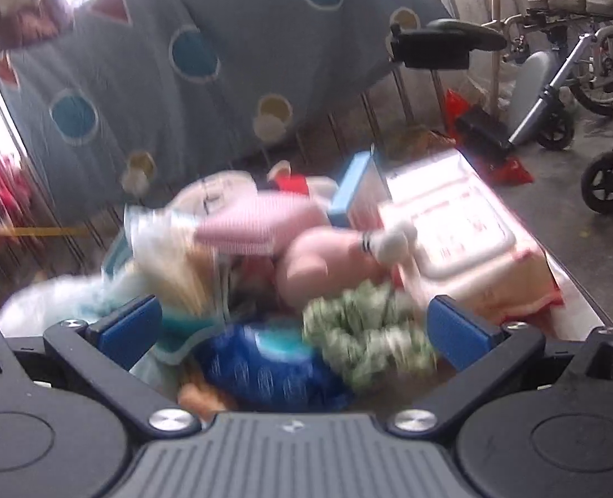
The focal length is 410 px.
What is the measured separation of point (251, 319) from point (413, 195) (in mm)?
201

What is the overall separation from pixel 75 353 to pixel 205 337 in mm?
247

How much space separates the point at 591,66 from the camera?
65.4 cm

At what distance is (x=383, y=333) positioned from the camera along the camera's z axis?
25.2 centimetres

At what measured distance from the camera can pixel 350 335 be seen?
0.259 m

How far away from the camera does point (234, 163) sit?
1593 millimetres

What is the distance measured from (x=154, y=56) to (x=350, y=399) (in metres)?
1.472

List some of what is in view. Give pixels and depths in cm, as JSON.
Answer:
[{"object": "pink wipes pack", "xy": [471, 246], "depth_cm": 30.2}, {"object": "pink plush toy", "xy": [332, 263], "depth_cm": 31.4}, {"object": "wheelchair", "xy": [609, 46], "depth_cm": 62.0}, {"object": "green ruffled cloth", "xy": [365, 330], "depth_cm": 26.0}, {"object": "blue wipes pack", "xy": [271, 368], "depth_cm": 26.8}, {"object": "pink striped cushion", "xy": [260, 219], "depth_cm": 34.6}]

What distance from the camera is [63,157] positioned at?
1.529 meters

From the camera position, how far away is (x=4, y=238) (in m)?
1.639

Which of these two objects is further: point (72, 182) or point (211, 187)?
point (72, 182)

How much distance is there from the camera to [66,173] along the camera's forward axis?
1565 millimetres

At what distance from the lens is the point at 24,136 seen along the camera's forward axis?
1.495 meters

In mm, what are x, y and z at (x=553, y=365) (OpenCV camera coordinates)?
(55, 27, 78)

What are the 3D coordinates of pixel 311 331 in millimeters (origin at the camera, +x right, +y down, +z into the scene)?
(4, 53, 263)

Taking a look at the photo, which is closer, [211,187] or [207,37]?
[211,187]

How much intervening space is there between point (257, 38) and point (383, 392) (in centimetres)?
133.7

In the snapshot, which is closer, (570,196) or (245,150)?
(570,196)
